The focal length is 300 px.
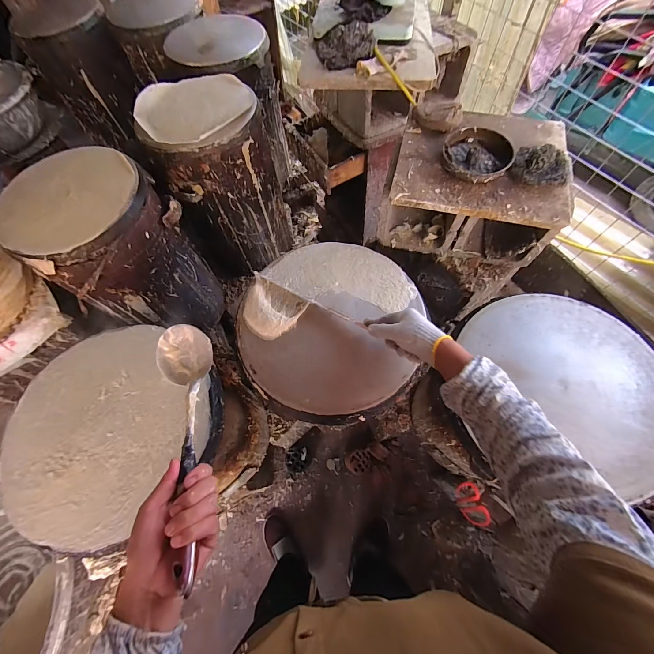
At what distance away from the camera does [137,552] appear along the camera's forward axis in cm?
29.7

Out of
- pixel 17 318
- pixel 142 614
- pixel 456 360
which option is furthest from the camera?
pixel 17 318

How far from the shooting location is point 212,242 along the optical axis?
1.246 meters

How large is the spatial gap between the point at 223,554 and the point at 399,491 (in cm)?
72.9

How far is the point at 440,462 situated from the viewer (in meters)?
0.811

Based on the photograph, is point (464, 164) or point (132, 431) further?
point (464, 164)

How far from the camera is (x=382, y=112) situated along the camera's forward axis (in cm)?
96.9

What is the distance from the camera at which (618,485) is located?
46.5 centimetres

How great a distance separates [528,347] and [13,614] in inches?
50.54

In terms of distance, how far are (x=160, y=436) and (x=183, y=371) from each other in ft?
0.448

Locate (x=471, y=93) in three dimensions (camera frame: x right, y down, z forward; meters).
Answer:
(0.594, -0.957, 1.222)

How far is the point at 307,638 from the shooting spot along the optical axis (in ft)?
0.855

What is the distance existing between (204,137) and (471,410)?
944 millimetres

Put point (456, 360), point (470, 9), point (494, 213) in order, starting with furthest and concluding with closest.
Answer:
point (470, 9)
point (494, 213)
point (456, 360)

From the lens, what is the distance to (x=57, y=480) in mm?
489

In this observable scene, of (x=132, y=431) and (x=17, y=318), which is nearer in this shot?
(x=132, y=431)

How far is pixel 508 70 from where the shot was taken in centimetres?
108.1

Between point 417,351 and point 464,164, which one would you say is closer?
point 417,351

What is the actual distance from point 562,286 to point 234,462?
1230 mm

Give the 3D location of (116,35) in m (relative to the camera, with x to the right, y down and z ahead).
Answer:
(-0.872, -1.208, 1.238)

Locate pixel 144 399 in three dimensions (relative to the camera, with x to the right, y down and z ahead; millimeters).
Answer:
(-327, 130, 535)

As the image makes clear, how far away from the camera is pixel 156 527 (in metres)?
0.310

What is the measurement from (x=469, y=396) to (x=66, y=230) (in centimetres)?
96.4
